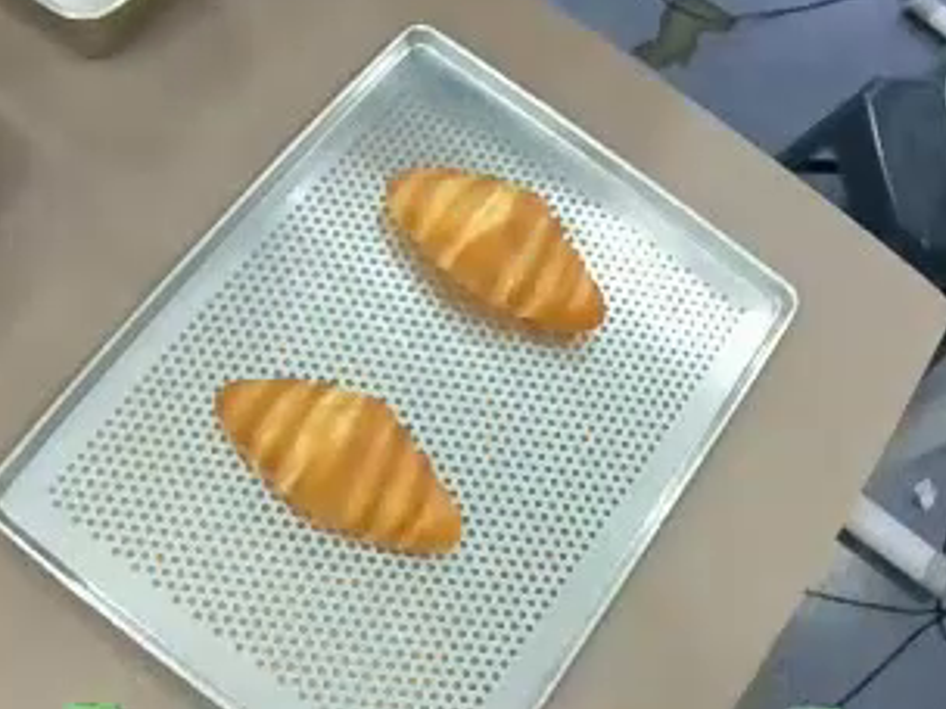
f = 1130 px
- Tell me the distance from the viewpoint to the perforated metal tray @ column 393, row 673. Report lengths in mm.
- 587 mm
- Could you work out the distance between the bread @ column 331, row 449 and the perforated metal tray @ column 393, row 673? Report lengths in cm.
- 12.5 cm
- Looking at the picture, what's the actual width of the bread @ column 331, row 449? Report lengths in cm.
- 6.9 cm
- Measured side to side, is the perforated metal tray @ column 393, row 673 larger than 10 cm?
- yes
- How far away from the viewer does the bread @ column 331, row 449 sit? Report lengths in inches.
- 22.5 in
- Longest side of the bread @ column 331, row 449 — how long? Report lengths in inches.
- 5.0 in
